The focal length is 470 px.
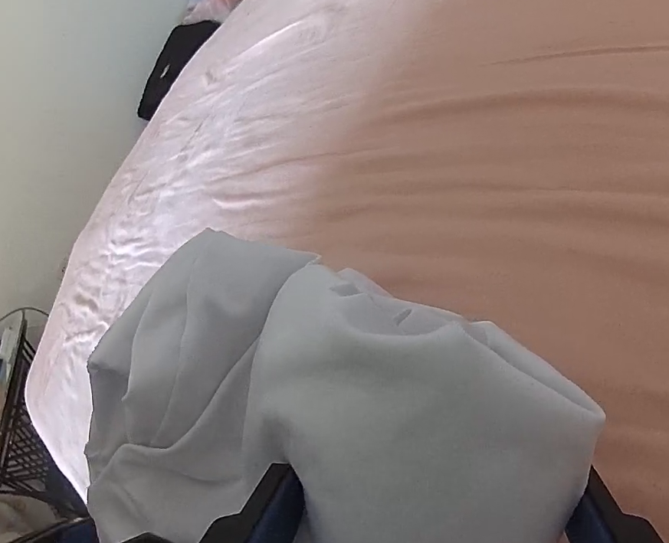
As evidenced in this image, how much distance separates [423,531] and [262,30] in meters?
0.78

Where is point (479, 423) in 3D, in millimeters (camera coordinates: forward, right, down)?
(92, 30, 32)

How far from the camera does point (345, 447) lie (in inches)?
3.92

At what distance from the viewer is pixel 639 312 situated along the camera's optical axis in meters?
0.13

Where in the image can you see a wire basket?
[7,412]

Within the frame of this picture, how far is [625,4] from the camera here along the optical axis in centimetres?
21.3

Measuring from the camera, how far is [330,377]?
10.9 cm

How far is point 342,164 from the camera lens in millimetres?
304

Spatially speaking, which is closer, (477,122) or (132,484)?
(132,484)

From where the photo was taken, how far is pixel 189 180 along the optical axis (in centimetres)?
51.3

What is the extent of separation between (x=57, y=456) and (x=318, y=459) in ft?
1.69

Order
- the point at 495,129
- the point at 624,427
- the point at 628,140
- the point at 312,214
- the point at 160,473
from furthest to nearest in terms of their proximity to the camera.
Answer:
the point at 312,214 > the point at 495,129 > the point at 628,140 > the point at 160,473 > the point at 624,427

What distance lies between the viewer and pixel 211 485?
0.437 ft

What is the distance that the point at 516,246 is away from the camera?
0.18 metres

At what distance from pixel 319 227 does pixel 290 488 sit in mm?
197

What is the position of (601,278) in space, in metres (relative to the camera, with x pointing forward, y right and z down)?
(0.150, 0.095, 0.000)

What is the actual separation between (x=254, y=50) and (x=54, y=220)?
1.56 meters

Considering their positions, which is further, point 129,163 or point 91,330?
point 129,163
